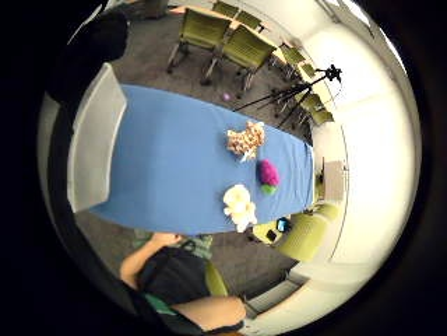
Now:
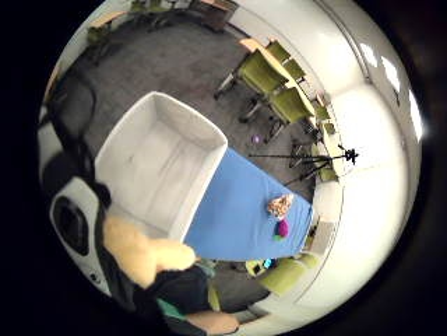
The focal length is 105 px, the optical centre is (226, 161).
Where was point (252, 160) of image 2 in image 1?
hidden
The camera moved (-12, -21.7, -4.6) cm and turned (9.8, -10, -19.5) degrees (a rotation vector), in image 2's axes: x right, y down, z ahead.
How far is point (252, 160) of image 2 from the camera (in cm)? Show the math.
Same point in image 1: hidden, so can't triangulate
Depth ~ 125.8 cm
